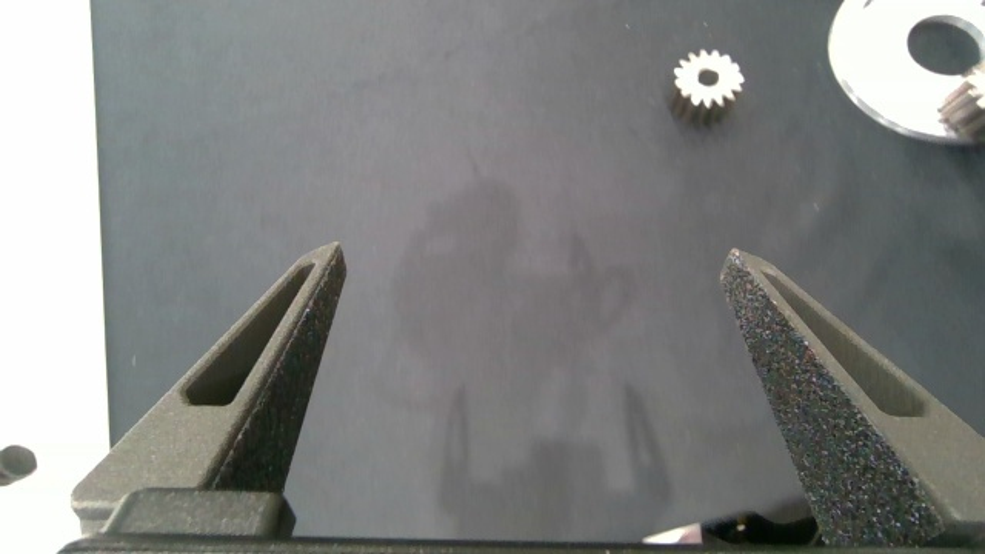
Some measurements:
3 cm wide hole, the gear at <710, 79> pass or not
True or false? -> False
